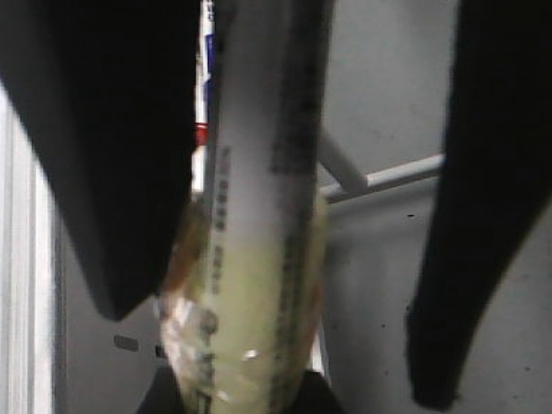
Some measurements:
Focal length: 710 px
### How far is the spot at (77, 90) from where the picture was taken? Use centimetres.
7.1 cm.

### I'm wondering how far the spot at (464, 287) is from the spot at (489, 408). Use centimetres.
102.0 cm.

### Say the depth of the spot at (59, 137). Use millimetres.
75 mm.

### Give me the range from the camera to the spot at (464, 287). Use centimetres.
9.0 cm.

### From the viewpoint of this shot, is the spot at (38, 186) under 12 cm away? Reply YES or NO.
NO.

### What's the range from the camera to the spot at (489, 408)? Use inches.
40.6 in.

